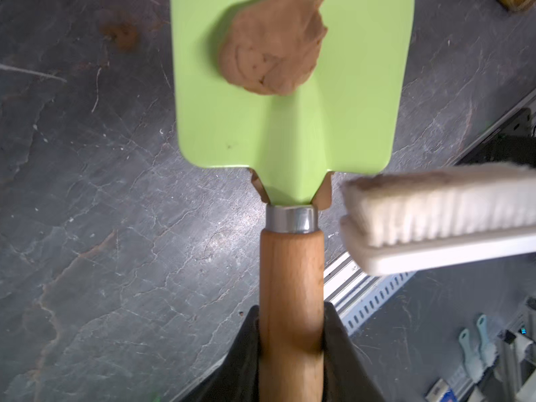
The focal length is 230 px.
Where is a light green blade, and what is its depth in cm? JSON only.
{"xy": [320, 130], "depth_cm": 7.7}
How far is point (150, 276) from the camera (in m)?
0.220
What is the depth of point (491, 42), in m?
0.332
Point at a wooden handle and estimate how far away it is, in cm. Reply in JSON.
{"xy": [290, 313], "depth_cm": 6.8}
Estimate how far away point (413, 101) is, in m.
0.299
